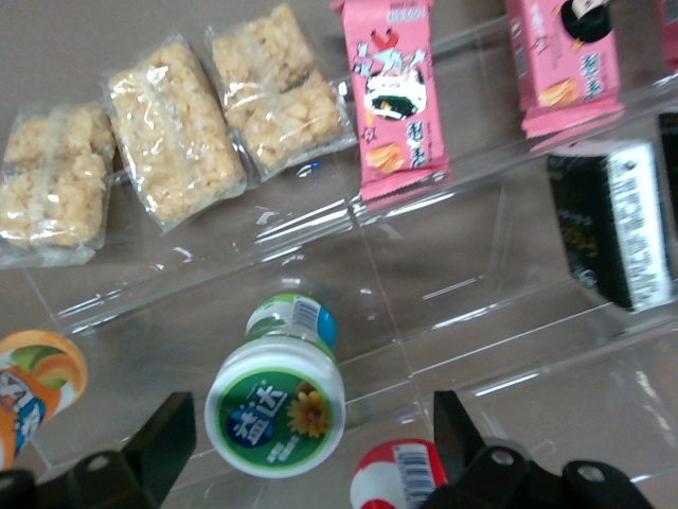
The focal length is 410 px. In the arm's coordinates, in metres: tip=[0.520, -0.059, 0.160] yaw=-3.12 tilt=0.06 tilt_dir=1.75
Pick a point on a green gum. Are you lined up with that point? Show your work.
Green gum: pixel (278, 403)
Spot straight below the gripper: (318, 393)
Gap right in the image ≈ -0.015 m
Gap up in the image ≈ -0.003 m
Image right, in the arm's axes = (cos(yaw), sin(yaw)) = (cos(-3.12), sin(-3.12)) = (-1.000, -0.022)
Image up, in the arm's axes = (-sin(yaw), cos(yaw)) = (0.022, -1.000)
Move = gap right × image right + gap up × image up = -0.015 × (-1.000, -0.022) + (-0.003) × (0.022, -1.000) = (0.015, 0.003) m
Goal = tip + move = (0.520, -0.059) + (0.015, 0.003) = (0.535, -0.056) m
Distance to move = √(0.015² + 0.003²) = 0.015 m
Lined up (within 0.02 m)? 0.015 < 0.02, so yes
